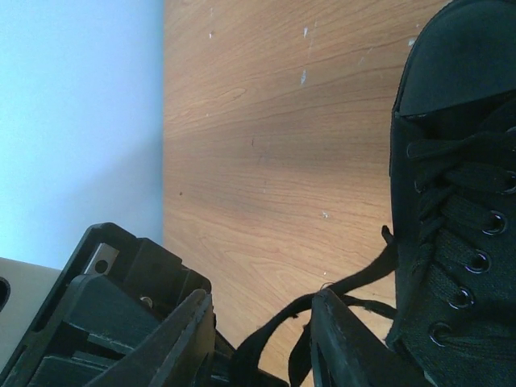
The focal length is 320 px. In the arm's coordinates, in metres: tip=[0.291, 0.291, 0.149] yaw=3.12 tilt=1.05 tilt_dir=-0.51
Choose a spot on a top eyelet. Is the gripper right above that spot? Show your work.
Top eyelet: at (498, 218)
Going straight down, the gripper lands at: (415, 268)
Error right in the image ≈ 0.026 m
Error up in the image ≈ 0.025 m
Image right, in the arm's axes = (cos(yaw), sin(yaw)) = (cos(3.12), sin(3.12)) = (-1.000, 0.022)
Image up, in the arm's axes = (-sin(yaw), cos(yaw)) = (-0.022, -1.000)
Move = error right * image right + error up * image up = 0.026 * (-1.000, 0.022) + 0.025 * (-0.022, -1.000) = (-0.027, -0.024) m
New position = tip + move = (0.291, 0.291) + (-0.027, -0.024) = (0.264, 0.267) m
Distance to move = sqrt((-0.027)^2 + (-0.024)^2) = 0.036 m
Lined up (within 0.02 m)? 0.036 >= 0.02, so no
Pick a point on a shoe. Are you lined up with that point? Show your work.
Shoe: at (450, 250)
Going straight down, the gripper lands at: (415, 268)
Error right in the image ≈ 0.013 m
Error up in the image ≈ 0.010 m
Image right, in the arm's axes = (cos(yaw), sin(yaw)) = (cos(3.12), sin(3.12)) = (-1.000, 0.022)
Image up, in the arm's axes = (-sin(yaw), cos(yaw)) = (-0.022, -1.000)
Move = error right * image right + error up * image up = 0.013 * (-1.000, 0.022) + 0.010 * (-0.022, -1.000) = (-0.013, -0.010) m
New position = tip + move = (0.291, 0.291) + (-0.013, -0.010) = (0.278, 0.281) m
Distance to move = sqrt((-0.013)^2 + (-0.010)^2) = 0.016 m
Lined up (within 0.02 m)? 0.016 < 0.02, so yes
